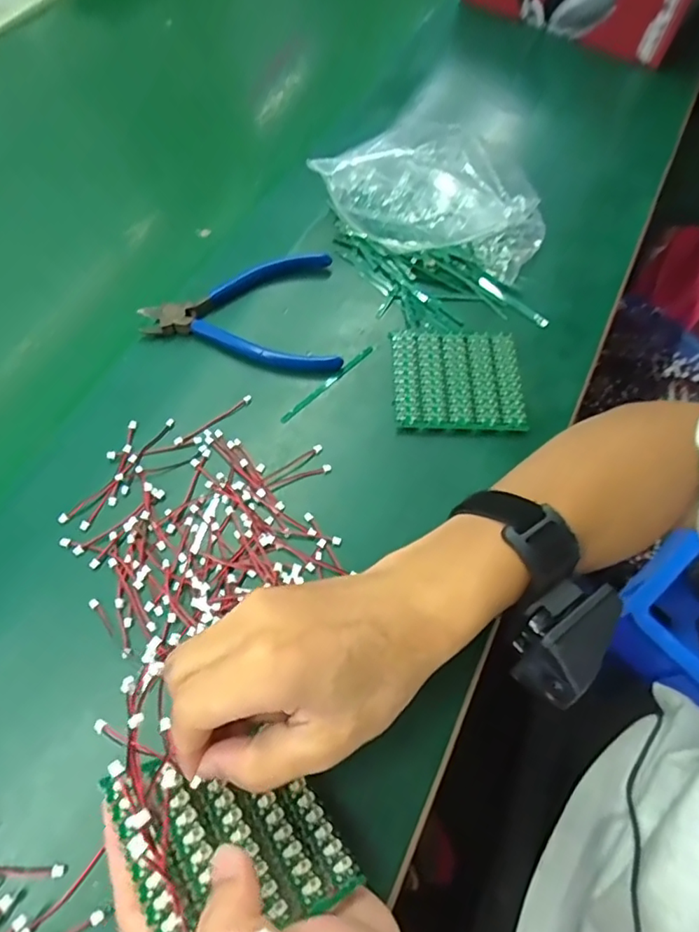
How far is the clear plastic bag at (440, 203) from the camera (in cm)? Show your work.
Opposite edges: (307, 160), (545, 228)
True size: about 19.4 cm
Size in the image = sqrt((545 - 307)^2 + (228 - 160)^2) = 248 px
Focal length: about 550 px
Depth = focal length * true size / size in the image = 550 * 19.4 / 248 = 43.0 cm
